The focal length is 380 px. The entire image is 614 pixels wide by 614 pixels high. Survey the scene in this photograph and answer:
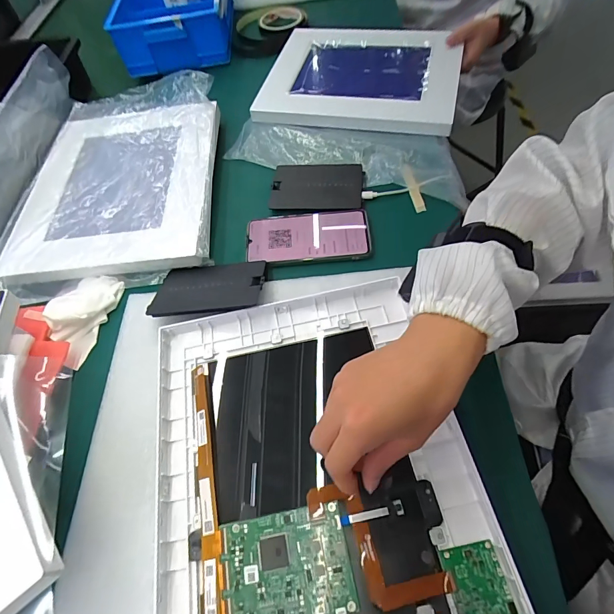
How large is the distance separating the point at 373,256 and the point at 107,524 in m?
0.362

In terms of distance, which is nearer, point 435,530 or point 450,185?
point 435,530

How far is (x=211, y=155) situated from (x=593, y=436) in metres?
0.522

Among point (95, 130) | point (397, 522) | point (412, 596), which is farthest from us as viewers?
point (95, 130)

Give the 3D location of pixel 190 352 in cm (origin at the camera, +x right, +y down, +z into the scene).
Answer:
(-11.9, 4.6, 38.6)

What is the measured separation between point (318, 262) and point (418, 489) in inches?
10.07

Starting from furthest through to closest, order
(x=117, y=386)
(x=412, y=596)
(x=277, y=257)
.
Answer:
(x=277, y=257), (x=117, y=386), (x=412, y=596)

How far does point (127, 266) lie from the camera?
441mm

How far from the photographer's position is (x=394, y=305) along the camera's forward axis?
0.391 metres

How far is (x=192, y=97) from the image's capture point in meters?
0.569

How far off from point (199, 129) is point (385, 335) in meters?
0.390

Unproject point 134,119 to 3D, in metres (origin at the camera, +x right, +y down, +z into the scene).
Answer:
(-0.260, -0.282, 0.571)

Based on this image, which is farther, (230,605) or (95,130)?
(95,130)

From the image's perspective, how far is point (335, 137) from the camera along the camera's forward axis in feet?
1.776

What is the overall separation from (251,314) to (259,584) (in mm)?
230

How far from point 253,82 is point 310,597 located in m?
0.813

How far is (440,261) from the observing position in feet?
0.934

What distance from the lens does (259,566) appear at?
28.0 centimetres

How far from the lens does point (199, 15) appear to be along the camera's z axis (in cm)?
60.9

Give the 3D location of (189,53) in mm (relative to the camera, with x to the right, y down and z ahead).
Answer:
(-202, -436, 650)

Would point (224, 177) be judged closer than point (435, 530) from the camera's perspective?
No

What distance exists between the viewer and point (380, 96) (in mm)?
566

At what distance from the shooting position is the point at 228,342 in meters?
0.387
